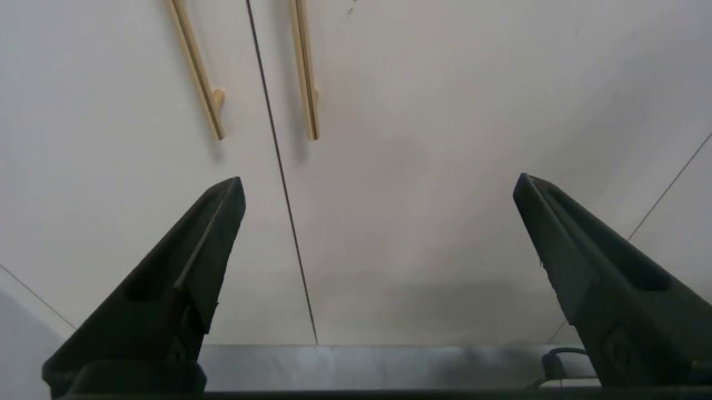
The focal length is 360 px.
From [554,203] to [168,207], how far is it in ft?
1.198

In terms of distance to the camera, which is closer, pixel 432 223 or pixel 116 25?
pixel 116 25

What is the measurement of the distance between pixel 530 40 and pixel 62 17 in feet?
1.058

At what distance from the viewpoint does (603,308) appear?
0.084 meters

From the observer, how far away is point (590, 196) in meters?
0.371

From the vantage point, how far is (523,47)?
0.260 meters

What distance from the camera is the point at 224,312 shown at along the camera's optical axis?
1.763 feet

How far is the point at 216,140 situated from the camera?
0.311 m

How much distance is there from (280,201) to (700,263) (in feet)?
1.811

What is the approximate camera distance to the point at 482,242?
1.393ft

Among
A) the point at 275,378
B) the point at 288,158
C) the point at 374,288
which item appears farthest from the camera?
the point at 275,378

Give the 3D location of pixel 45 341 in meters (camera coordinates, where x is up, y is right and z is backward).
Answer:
(-0.228, -0.502, -0.577)

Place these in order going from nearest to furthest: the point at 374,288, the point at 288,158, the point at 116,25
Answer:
the point at 116,25 < the point at 288,158 < the point at 374,288

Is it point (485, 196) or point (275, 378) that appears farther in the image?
point (275, 378)

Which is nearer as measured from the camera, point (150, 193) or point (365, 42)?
point (365, 42)

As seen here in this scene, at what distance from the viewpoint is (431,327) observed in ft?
1.916

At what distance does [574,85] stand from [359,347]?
20.73 inches

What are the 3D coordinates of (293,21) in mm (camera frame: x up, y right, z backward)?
(119, -40, -237)

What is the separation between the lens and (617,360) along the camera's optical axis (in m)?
0.080

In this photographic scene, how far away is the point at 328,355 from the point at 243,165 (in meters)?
0.454

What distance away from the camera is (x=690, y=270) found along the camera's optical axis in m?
0.483

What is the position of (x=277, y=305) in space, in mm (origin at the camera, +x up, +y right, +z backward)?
(-150, -112, -522)

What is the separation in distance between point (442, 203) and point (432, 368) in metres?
0.493
